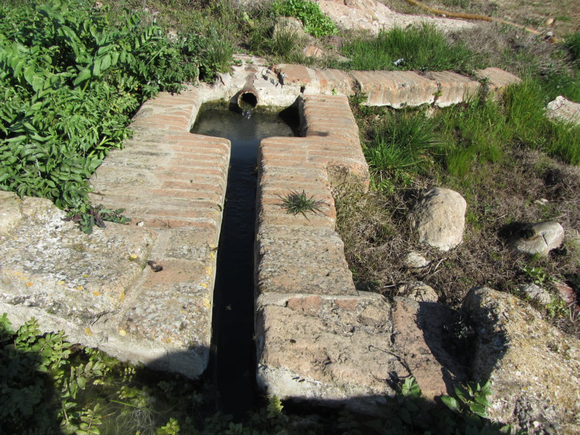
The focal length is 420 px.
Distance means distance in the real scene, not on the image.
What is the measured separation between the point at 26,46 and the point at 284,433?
3.25 metres

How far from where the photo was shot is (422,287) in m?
2.80

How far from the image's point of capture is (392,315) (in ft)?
7.27

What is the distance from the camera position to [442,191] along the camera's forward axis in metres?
3.32

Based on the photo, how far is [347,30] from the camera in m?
6.63

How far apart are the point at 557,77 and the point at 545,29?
3.88m

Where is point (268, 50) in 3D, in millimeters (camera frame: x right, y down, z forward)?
(-271, -2126, 5371)

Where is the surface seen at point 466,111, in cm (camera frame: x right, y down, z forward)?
(197, -118, 470)

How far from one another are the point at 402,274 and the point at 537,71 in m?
4.52

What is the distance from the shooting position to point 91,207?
252cm

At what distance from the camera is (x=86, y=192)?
2.60 metres

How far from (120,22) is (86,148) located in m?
1.70

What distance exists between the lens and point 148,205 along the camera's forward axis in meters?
2.68

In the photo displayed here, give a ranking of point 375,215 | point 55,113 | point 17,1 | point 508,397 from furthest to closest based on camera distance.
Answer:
point 17,1
point 375,215
point 55,113
point 508,397

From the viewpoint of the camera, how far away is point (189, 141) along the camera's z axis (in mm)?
3393

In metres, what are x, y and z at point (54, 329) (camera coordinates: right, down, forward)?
(-1.16, 0.55, 2.07)

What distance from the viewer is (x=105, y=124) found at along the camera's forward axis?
3.02 m

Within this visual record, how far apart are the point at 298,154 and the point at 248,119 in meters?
1.35

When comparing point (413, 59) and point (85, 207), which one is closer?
point (85, 207)

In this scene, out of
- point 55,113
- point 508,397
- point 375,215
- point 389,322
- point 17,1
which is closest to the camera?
point 508,397

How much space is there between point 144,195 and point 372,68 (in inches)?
137

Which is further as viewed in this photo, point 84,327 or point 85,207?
point 85,207

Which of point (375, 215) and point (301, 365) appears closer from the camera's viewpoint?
point (301, 365)
